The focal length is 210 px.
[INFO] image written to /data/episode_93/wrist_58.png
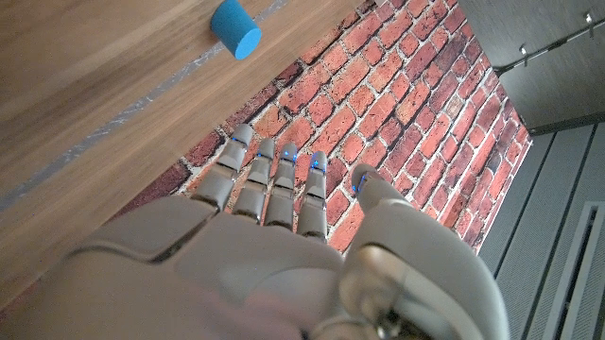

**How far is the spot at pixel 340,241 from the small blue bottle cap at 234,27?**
49.6 cm

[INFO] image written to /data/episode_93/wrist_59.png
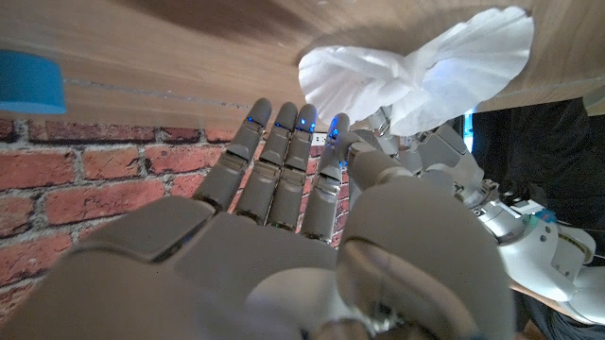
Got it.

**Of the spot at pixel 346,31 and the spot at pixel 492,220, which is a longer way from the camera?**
The spot at pixel 492,220

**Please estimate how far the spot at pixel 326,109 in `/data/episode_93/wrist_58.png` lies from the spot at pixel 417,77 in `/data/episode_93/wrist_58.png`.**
38.4 cm

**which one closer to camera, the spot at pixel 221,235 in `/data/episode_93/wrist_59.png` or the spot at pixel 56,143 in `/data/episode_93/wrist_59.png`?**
The spot at pixel 221,235 in `/data/episode_93/wrist_59.png`

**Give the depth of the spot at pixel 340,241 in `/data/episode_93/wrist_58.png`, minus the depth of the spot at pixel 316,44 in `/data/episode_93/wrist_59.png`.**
39.5 cm

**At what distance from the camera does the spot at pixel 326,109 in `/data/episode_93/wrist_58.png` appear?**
58.6 cm

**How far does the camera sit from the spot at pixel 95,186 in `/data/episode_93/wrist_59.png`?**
40.1 cm

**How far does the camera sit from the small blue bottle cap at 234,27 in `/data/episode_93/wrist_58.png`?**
20.8 cm

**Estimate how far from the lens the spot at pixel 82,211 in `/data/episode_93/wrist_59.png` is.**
38.9 cm

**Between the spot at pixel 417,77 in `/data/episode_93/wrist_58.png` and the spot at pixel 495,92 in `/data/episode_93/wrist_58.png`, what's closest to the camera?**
The spot at pixel 417,77 in `/data/episode_93/wrist_58.png`

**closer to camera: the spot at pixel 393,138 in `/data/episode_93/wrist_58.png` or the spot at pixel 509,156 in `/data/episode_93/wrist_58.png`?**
The spot at pixel 393,138 in `/data/episode_93/wrist_58.png`

